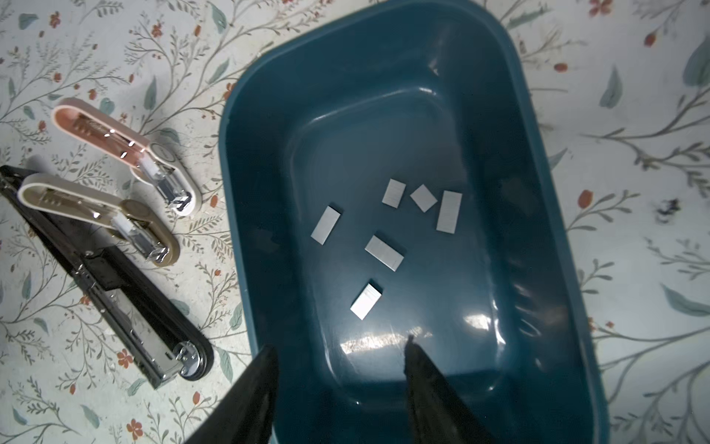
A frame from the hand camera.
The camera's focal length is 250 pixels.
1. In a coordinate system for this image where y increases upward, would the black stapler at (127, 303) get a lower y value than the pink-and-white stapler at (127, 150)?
yes
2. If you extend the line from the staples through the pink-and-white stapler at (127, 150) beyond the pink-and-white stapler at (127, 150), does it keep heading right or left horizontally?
left
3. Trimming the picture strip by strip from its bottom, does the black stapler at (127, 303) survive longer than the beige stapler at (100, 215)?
no
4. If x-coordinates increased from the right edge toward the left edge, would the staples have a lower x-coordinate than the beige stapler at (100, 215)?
yes
